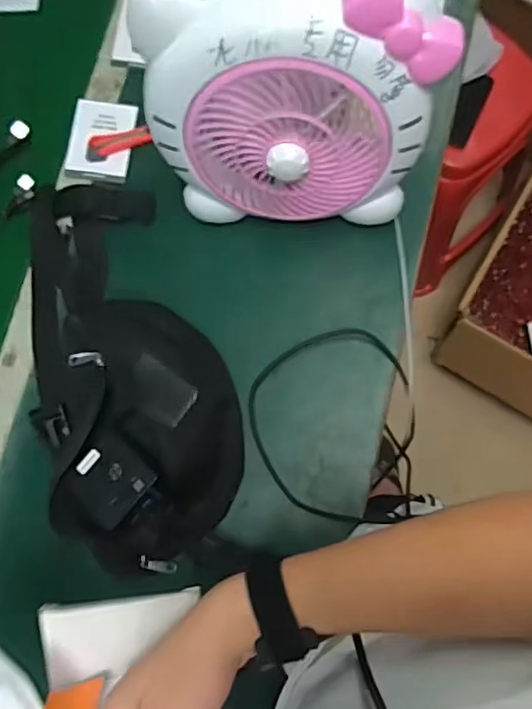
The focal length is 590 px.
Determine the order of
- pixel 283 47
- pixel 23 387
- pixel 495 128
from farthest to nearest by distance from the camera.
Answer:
pixel 495 128 > pixel 23 387 > pixel 283 47

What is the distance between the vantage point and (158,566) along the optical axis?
61.2cm

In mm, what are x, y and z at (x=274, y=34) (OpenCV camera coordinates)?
(8, -243, 479)

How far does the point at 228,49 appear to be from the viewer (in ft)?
1.600

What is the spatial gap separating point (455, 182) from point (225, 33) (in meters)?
0.723

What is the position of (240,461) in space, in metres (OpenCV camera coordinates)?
(-0.027, 0.119, 0.632)

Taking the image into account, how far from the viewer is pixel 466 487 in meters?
1.302

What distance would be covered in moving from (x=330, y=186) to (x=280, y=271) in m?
0.175

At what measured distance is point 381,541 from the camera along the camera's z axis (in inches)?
11.67

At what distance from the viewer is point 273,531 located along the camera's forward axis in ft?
1.915

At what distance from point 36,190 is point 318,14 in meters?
0.418

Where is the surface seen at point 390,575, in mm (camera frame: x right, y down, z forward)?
(65, 115, 292)

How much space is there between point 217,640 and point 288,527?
27.7 centimetres

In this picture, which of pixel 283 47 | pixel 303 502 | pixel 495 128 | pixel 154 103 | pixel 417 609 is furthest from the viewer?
pixel 495 128

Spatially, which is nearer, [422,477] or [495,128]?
[495,128]

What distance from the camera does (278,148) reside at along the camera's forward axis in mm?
554

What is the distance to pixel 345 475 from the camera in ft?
2.031

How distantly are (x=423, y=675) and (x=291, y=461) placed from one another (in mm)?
328

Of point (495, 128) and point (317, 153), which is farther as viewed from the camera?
point (495, 128)

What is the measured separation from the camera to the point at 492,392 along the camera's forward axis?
124.5cm

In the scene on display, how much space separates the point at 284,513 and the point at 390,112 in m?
0.387

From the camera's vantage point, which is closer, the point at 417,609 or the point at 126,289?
the point at 417,609

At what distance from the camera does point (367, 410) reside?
634 millimetres
